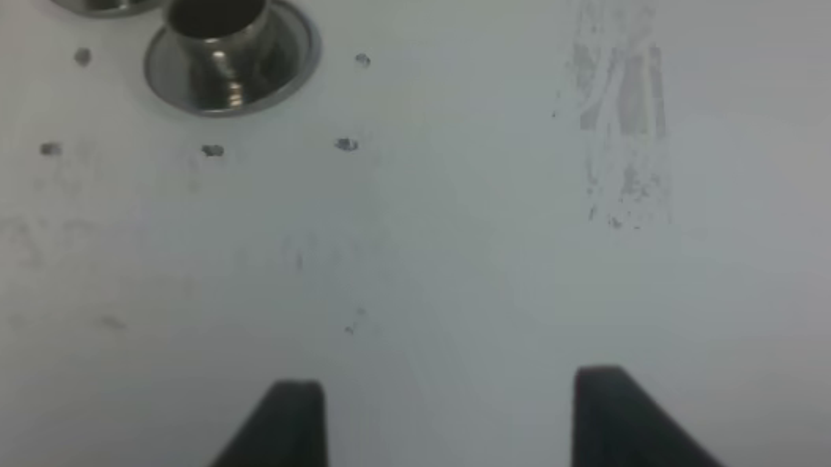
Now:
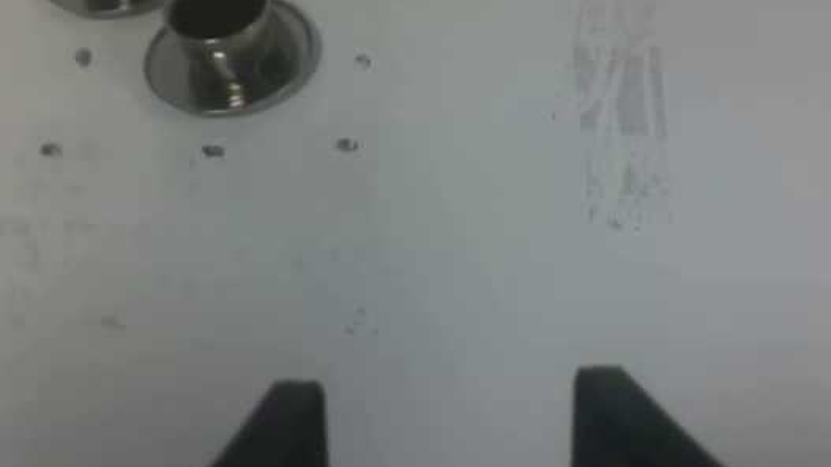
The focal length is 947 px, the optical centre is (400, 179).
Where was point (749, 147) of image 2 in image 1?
[750, 146]
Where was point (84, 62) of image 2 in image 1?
[83, 61]
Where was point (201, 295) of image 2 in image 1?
[200, 295]
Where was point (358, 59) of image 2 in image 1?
[358, 58]
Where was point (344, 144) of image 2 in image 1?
[344, 143]
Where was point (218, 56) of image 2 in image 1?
[218, 55]
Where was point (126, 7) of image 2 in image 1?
[126, 6]
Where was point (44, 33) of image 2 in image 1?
[44, 33]
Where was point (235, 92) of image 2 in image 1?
[235, 91]
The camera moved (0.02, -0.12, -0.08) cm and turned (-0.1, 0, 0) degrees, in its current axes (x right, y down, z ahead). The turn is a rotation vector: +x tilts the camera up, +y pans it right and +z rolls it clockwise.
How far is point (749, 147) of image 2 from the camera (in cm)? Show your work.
Match in image 1: (750, 146)
Lens distortion: small
Corrected for the turn = (750, 146) rotated by (0.1, 0, 0) degrees = (750, 144)
Disparity in y = 144 - 147 = -3 px, too small to triangulate
Depth by eye ≈ 46.1 cm
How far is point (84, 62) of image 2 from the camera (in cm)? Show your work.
Match in image 1: (83, 61)
Lens distortion: small
Corrected for the turn = (83, 61) rotated by (0.1, 0, 0) degrees = (83, 59)
Disparity in y = 59 - 62 = -3 px, too small to triangulate
Depth by eye ≈ 55.1 cm
